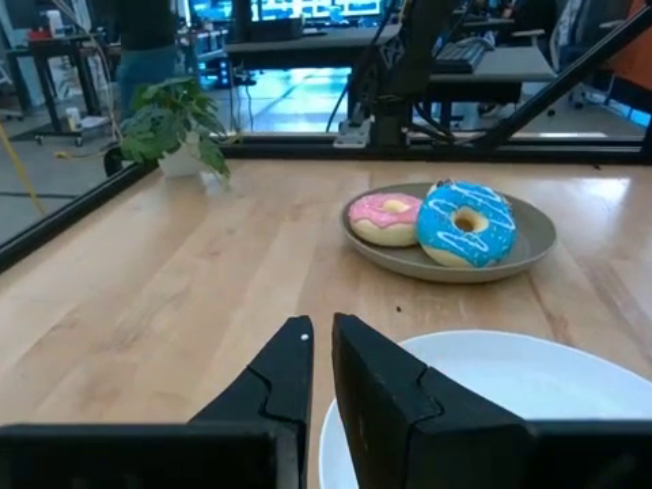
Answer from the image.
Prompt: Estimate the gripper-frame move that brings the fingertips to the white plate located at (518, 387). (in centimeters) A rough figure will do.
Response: Right 13 centimetres, then down 11 centimetres, then forward 12 centimetres.

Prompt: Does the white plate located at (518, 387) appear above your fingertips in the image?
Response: No.

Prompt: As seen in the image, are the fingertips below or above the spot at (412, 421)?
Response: Above.

